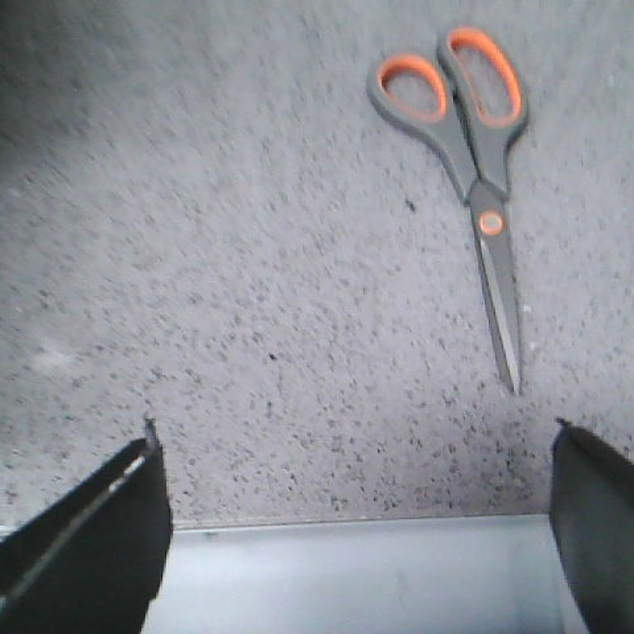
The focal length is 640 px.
<question>Distance from the jaw tips to the scissors along the approach axis (cm)?</question>
<answer>22.7</answer>
<question>How far laterally do the gripper fingers have to travel to be aligned with the scissors (cm)?</question>
<answer>right 5.7</answer>
